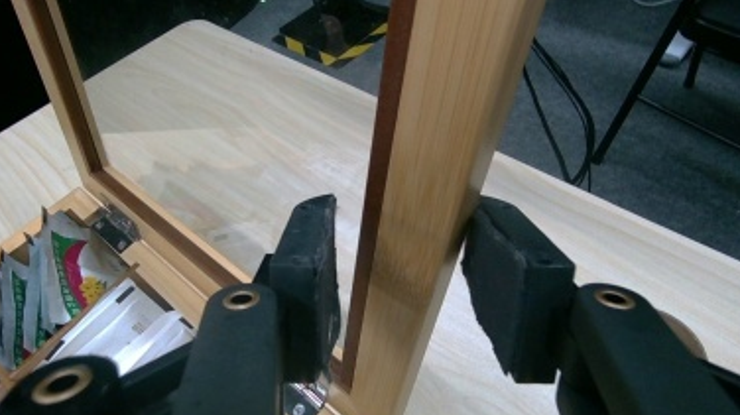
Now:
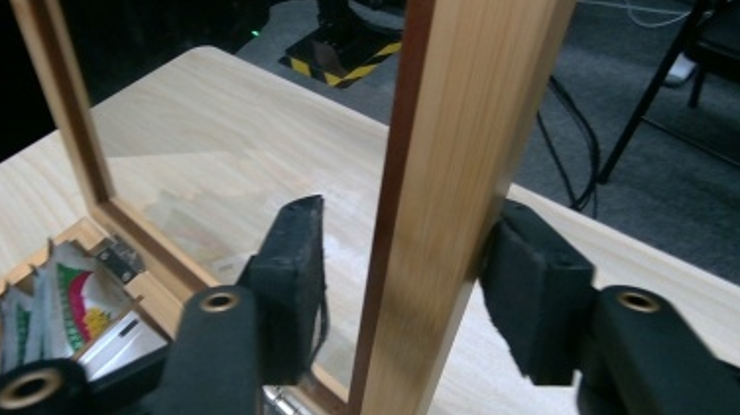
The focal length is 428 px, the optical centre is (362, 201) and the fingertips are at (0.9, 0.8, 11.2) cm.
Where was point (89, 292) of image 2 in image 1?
[85, 261]
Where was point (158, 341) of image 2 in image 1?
[155, 308]
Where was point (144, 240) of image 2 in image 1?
[139, 210]
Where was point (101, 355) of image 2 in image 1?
[98, 320]
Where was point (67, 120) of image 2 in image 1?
[60, 93]
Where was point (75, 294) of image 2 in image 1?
[71, 262]
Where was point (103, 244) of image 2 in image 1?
[97, 214]
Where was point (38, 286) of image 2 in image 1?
[33, 254]
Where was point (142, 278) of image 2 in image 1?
[137, 246]
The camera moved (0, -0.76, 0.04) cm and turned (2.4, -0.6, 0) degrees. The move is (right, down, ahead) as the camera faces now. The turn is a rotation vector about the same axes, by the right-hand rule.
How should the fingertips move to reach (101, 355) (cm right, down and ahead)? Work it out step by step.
Same point in image 1: (98, 320)
Lens distortion: small
Corrected for the turn = (98, 320) rotated by (-2.4, 0.6, 0) degrees = (101, 339)
Parallax in y = 339 - 355 = -16 px
Pixels from centre = 339 - 201 = 138 px
Depth = (focal length × move down - pixels from centre × move ahead) / parallax = (428 × (-0.76) - 138 × 0.04) / (-16) = (-325.28 - 5.52) / (-16) = -330.8 / (-16) = 20.7 cm
Right of the camera = (x - centre x) × depth / focal length = (101 - 362) × 20.7 / 428 = -12.6 cm
Down from the camera = (y - centre y) × depth / focal length = (355 - 201) × 20.7 / 428 = 7.4 cm
From the fingertips = (right, down, depth) - fingertips = (-12.6, 7.4, 20.7) - (0.9, 0.8, 11.2) = (-13.5, 6.6, 9.5) cm
Between the fingers? no
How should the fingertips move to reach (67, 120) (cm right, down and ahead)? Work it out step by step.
Same point in image 1: (60, 93)
Lens distortion: small, but the parallax is too slight for a reliable depth
Depth by eye ≈ 20.6 cm
Right of the camera = (x - centre x) × depth / focal length = (67 - 362) × 20.6 / 428 = -14.2 cm
Down from the camera = (y - centre y) × depth / focal length = (120 - 201) × 20.6 / 428 = -3.9 cm
From the fingertips = (right, down, depth) - fingertips = (-14.2, -3.9, 20.6) - (0.9, 0.8, 11.2) = (-15.1, -4.7, 9.4) cm
Between the fingers? no
